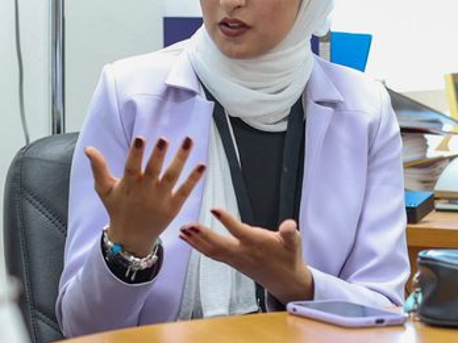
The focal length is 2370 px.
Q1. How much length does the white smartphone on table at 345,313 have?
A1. 14.6 centimetres

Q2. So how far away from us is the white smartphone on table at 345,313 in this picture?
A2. 287.8 centimetres

